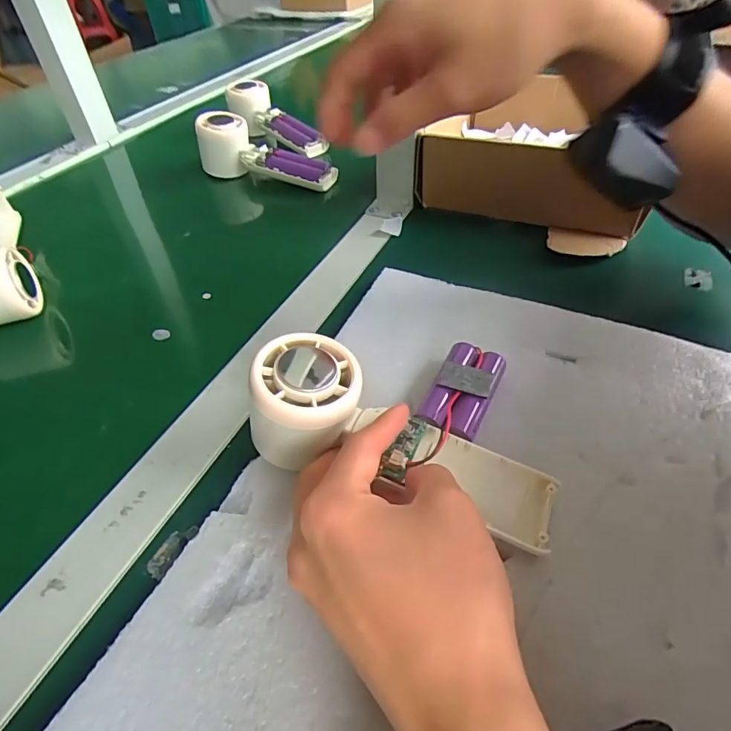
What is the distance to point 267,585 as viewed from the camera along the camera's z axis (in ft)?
0.72

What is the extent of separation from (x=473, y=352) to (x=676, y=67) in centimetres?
17.8

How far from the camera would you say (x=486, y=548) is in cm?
16.7

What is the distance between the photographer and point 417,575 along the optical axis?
0.15m

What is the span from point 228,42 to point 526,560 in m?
1.39

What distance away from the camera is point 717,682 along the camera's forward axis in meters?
0.19

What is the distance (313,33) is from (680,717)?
1241 mm

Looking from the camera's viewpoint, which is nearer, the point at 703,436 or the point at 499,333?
the point at 703,436

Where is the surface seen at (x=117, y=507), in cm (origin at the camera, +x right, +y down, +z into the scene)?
(-13.6, 7.8, 25.8)

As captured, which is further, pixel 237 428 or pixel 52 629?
pixel 237 428

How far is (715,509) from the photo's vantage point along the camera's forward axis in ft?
0.77

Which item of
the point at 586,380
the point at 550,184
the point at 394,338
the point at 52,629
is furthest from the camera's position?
the point at 550,184

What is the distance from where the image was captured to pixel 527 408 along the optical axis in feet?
0.94

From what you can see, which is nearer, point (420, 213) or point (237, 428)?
point (237, 428)

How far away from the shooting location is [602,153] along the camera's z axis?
24.9 centimetres

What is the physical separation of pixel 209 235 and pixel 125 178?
13.9cm

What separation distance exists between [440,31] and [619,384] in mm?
223

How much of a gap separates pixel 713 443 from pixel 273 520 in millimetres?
245

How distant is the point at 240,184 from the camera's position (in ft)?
1.84

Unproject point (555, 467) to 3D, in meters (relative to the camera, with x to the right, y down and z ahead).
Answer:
(0.105, 0.056, 0.258)

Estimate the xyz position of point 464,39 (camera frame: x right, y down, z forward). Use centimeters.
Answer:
(4.6, -15.3, 22.0)

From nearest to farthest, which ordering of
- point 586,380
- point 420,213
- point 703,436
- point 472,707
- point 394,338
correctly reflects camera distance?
point 472,707, point 703,436, point 586,380, point 394,338, point 420,213

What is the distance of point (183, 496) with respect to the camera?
264 millimetres
